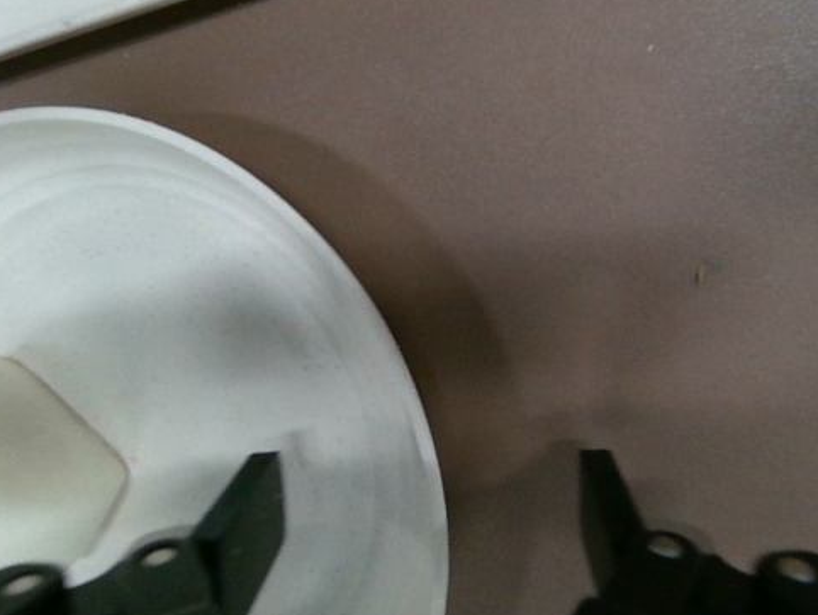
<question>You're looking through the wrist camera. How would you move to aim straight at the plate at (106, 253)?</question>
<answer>91 mm left and 52 mm up</answer>
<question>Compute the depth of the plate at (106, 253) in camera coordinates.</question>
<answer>180 mm</answer>
